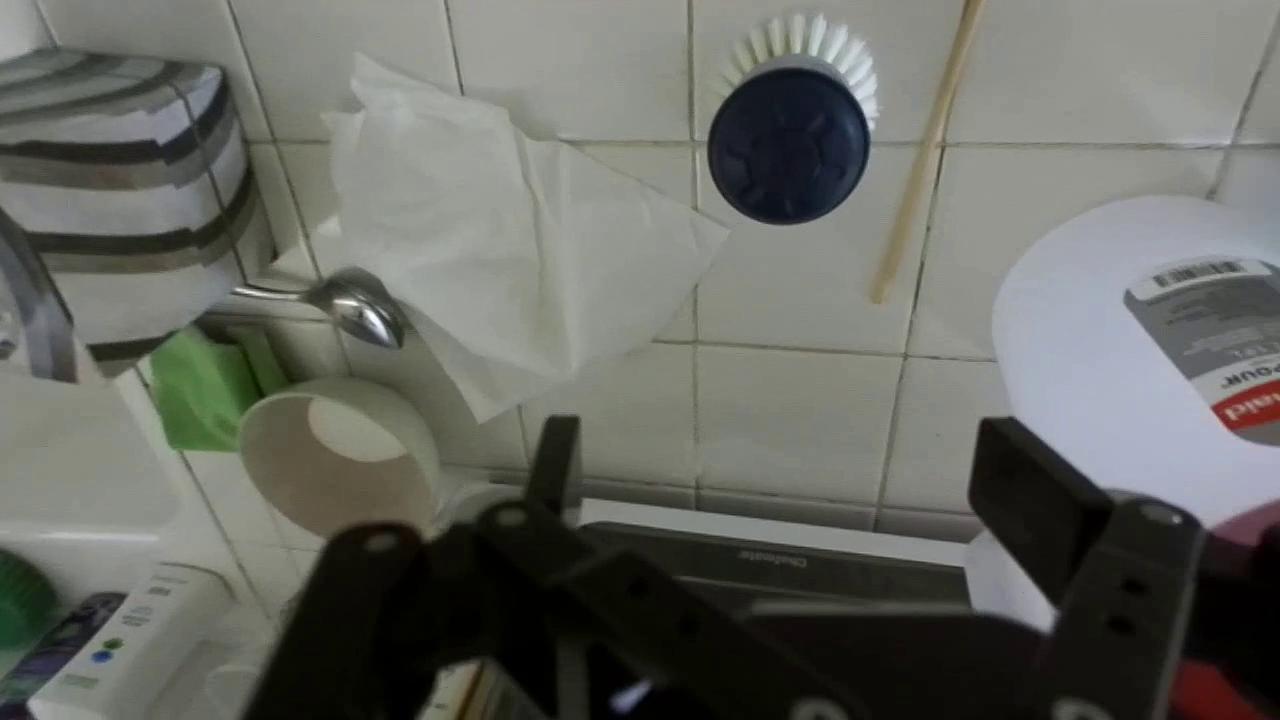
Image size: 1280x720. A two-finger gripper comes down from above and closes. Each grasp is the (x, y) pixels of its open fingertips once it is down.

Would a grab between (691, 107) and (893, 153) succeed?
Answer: Yes

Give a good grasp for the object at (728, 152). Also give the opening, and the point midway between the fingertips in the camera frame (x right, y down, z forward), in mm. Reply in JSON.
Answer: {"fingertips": [[690, 121], [895, 141]], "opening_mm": 81, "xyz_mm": [59, -92, 292]}

